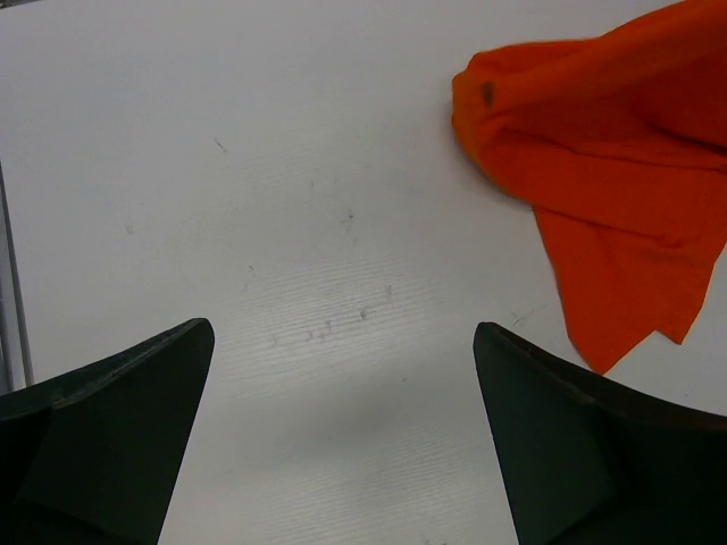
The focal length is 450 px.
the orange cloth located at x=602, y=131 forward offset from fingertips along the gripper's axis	0.256 m
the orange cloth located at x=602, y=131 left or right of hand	Right
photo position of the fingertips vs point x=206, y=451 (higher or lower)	Higher
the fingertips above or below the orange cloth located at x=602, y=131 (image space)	Below
